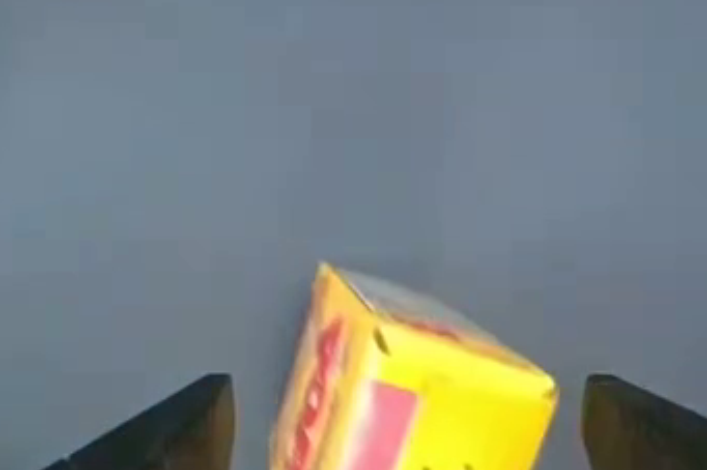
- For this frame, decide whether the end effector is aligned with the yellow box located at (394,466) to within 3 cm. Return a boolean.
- True
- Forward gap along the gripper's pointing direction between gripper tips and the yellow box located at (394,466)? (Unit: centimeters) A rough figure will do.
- 1 cm
